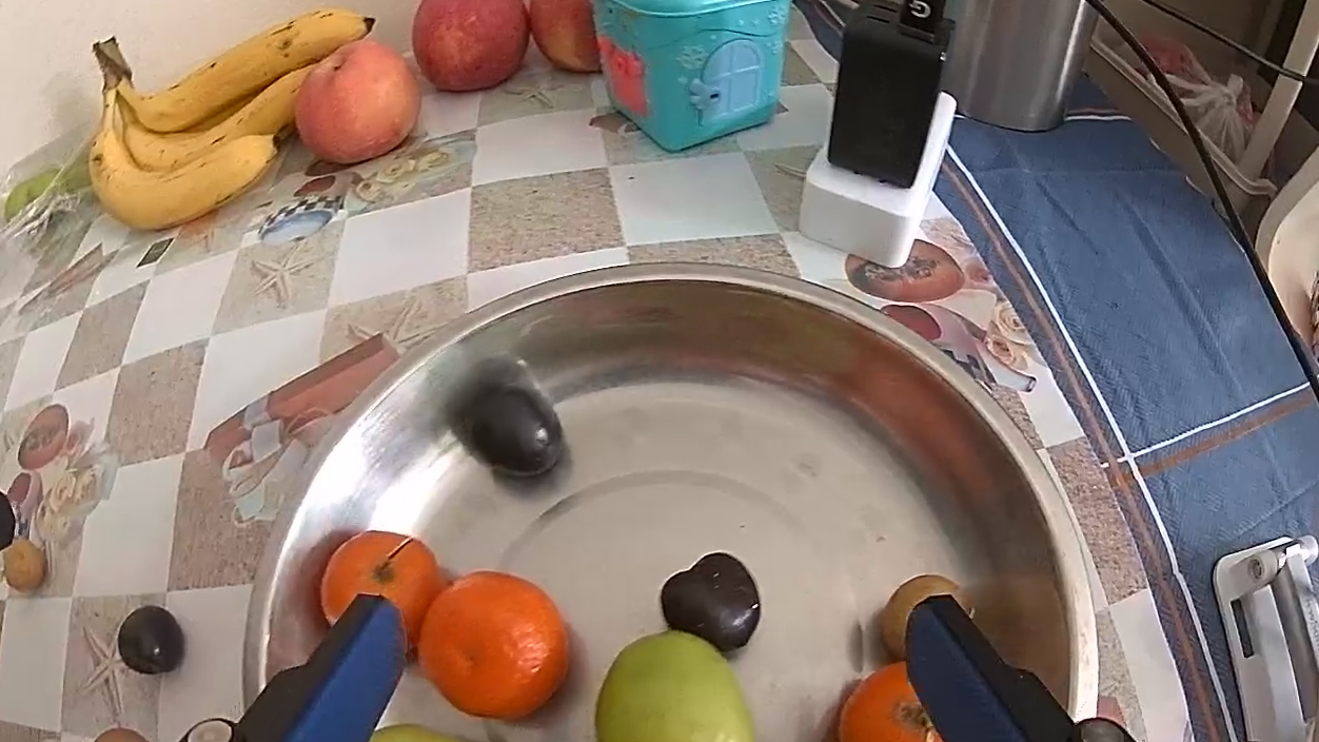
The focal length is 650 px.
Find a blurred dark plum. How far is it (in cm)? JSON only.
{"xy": [512, 426], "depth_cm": 19.7}
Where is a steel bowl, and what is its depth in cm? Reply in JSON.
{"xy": [865, 331], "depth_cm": 19.3}
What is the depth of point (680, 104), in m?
0.271
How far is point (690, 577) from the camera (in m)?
0.169
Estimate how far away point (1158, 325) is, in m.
0.227
